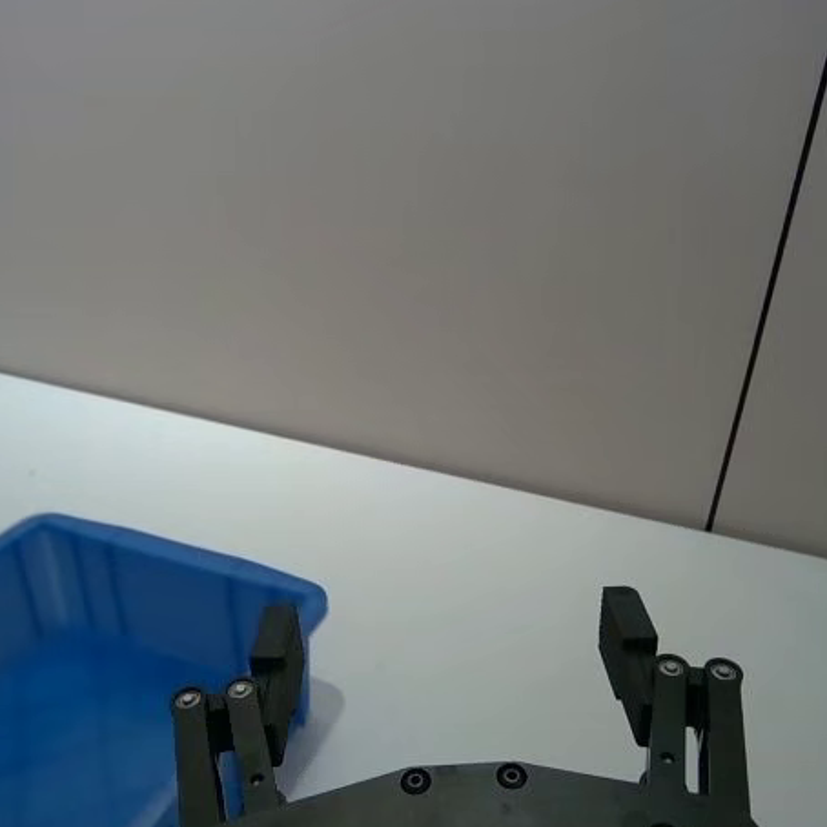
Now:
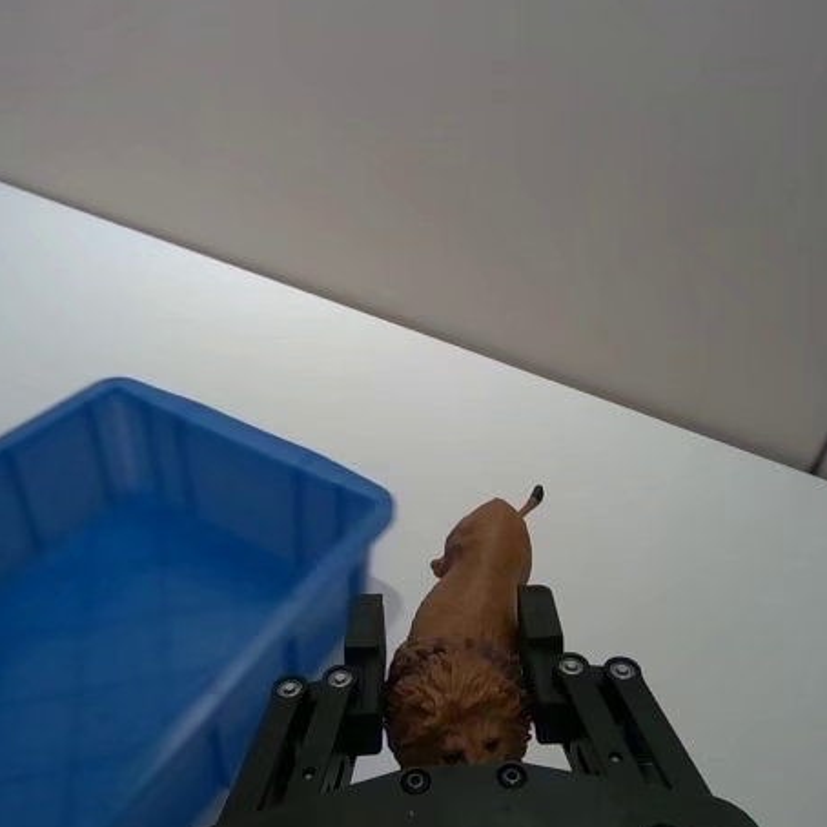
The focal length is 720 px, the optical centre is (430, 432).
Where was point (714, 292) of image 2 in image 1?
[594, 380]
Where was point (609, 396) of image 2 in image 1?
[518, 486]
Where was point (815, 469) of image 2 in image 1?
[709, 527]
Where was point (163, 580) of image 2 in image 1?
[100, 710]
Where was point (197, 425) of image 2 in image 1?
[127, 549]
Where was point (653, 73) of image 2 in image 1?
[510, 202]
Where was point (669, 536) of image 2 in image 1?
[589, 603]
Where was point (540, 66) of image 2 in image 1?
[414, 204]
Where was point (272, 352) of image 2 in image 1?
[193, 482]
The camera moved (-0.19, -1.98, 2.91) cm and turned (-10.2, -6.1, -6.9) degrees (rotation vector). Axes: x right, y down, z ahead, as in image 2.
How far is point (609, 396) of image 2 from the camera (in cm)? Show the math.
In image 1: (518, 486)
Lens distortion: small
Corrected for the turn = (518, 486) rotated by (10.2, 6.1, 6.9) degrees = (598, 373)
Shift in y = 373 - 396 = -23 px
Pixels from centre = 373 - 432 = -59 px
Depth = (focal length · move down - pixels from centre · move ahead) / shift = (720 · (-1.98) - (-59) · 2.91) / (-23) = (-1425.6 - (-171.69)) / (-23) = -1253.91 / (-23) = 54.5 cm
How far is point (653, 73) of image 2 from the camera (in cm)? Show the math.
In image 1: (510, 202)
Lens distortion: small
Corrected for the turn = (510, 202) rotated by (10.2, 6.1, 6.9) degrees = (636, 62)
Shift in x = 636 - 653 = -17 px
Pixels from centre = 636 - 430 = 206 px
Depth = (focal length · move right - pixels from centre · move ahead) / shift = (720 · (-0.19) - 206 · 2.91) / (-17) = (-136.8 - 599.46) / (-17) = -736.26 / (-17) = 43.3 cm
